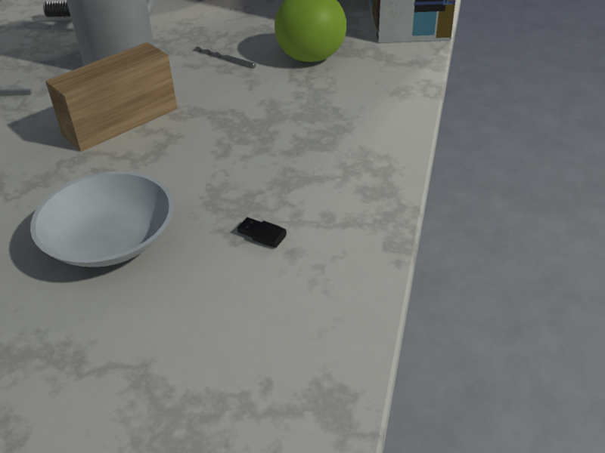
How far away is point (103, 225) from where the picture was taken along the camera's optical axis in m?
0.45

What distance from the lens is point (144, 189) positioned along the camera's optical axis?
0.46 meters

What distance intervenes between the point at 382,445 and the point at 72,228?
0.795 feet

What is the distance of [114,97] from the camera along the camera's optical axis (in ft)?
1.69

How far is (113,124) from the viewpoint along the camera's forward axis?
52.7 centimetres

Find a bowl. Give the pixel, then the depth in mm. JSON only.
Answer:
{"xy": [102, 218], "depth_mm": 453}

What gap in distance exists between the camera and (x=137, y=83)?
52.3 centimetres

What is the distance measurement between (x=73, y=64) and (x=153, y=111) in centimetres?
13.1

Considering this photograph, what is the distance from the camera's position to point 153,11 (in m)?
0.70

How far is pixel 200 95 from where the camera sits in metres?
0.58

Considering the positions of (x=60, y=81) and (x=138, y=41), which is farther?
(x=138, y=41)

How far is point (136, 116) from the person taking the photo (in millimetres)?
538

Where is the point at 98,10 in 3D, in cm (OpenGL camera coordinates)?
(-16.8, 17.7, -56.4)

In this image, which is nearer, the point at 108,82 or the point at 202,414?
the point at 202,414

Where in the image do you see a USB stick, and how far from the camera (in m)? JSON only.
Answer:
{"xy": [262, 232], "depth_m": 0.434}

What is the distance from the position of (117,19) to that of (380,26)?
0.764ft

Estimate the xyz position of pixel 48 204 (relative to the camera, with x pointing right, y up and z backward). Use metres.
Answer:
(-0.163, 0.014, -0.440)

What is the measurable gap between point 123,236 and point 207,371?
12.2 centimetres

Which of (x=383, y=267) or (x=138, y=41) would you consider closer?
(x=383, y=267)
